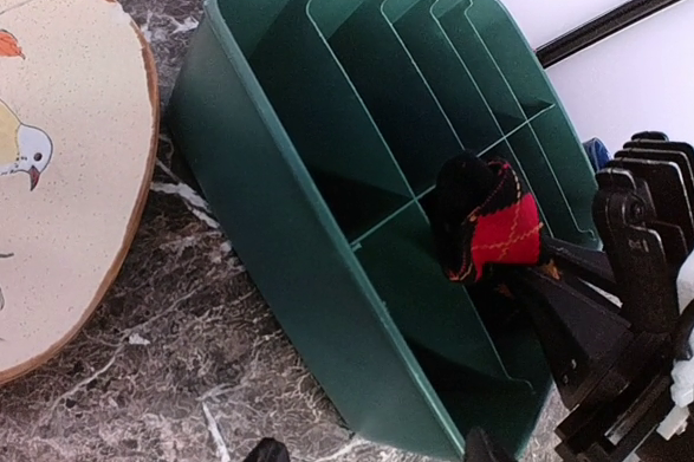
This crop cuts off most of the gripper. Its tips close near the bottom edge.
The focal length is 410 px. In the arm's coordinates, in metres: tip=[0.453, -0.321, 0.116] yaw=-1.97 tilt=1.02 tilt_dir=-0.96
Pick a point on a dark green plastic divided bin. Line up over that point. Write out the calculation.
Dark green plastic divided bin: pixel (296, 226)
Spot straight below the gripper: (229, 422)
Error right in the image ≈ -0.008 m, after correcting for the viewing angle (in raw pixels, the point is right of the landing spot)
Error up in the image ≈ 0.070 m
Image right, in the arm's axes = (cos(yaw), sin(yaw)) = (cos(-1.97), sin(-1.97)) = (-0.389, -0.921)
Image up, in the arm's axes = (-sin(yaw), cos(yaw)) = (0.921, -0.389)
Move = error right × image right + error up × image up = -0.008 × (-0.389, -0.921) + 0.070 × (0.921, -0.389) = (0.068, -0.020) m
Goal = tip + move = (0.453, -0.321) + (0.068, -0.020) = (0.521, -0.341) m
Length of the move = √(0.068² + (-0.020)²) = 0.071 m
Already lined up (within 0.02 m)? 0.071 ≥ 0.02, so no
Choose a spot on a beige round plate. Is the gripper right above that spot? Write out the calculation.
Beige round plate: pixel (72, 131)
Spot straight below the gripper: (229, 422)
Error right in the image ≈ -0.093 m
Error up in the image ≈ 0.108 m
Image right, in the arm's axes = (cos(yaw), sin(yaw)) = (cos(-1.97), sin(-1.97)) = (-0.389, -0.921)
Image up, in the arm's axes = (-sin(yaw), cos(yaw)) = (0.921, -0.389)
Move = error right × image right + error up × image up = -0.093 × (-0.389, -0.921) + 0.108 × (0.921, -0.389) = (0.136, 0.044) m
Goal = tip + move = (0.453, -0.321) + (0.136, 0.044) = (0.589, -0.277) m
Length of the move = √(0.136² + 0.044²) = 0.143 m
Lined up (within 0.02 m)? 0.143 ≥ 0.02, so no
